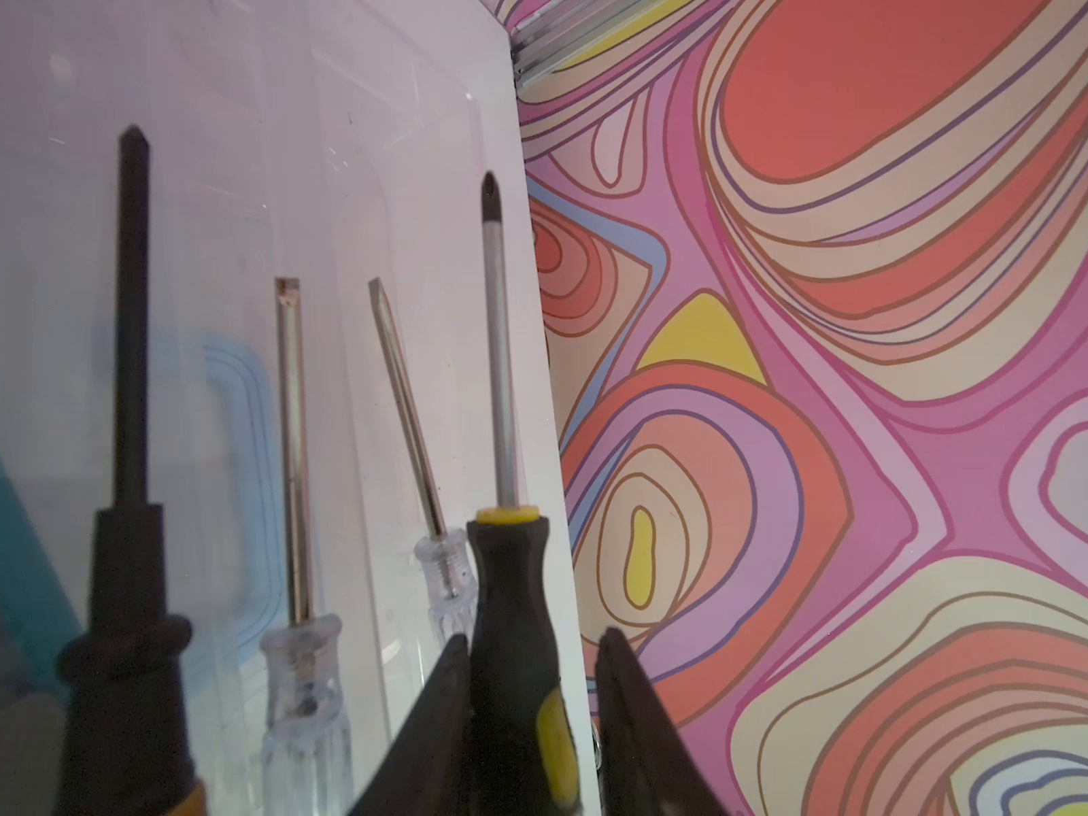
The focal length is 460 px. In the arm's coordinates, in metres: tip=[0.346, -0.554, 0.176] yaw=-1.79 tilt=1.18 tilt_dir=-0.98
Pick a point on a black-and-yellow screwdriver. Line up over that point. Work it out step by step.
Black-and-yellow screwdriver: pixel (520, 738)
Spot straight below the gripper: (166, 611)
Gap right in the picture ≈ -0.012 m (measured in the arm's xy plane; from this camera angle, the point appears right of the landing spot)
Gap up in the picture ≈ -0.008 m
Picture right, in the arm's axes = (cos(yaw), sin(yaw)) = (cos(-1.79), sin(-1.79)) = (-0.217, -0.976)
Picture up, in the arm's axes = (-sin(yaw), cos(yaw)) = (0.976, -0.217)
Move = gap right * picture right + gap up * picture up = -0.012 * (-0.217, -0.976) + (-0.008) * (0.976, -0.217) = (-0.005, 0.013) m
Target = tip + move = (0.346, -0.554) + (-0.005, 0.013) = (0.341, -0.541) m
Distance to move = sqrt((-0.005)^2 + 0.013^2) = 0.014 m
Lined up to begin with (within 0.02 m)? 0.014 < 0.02, so yes
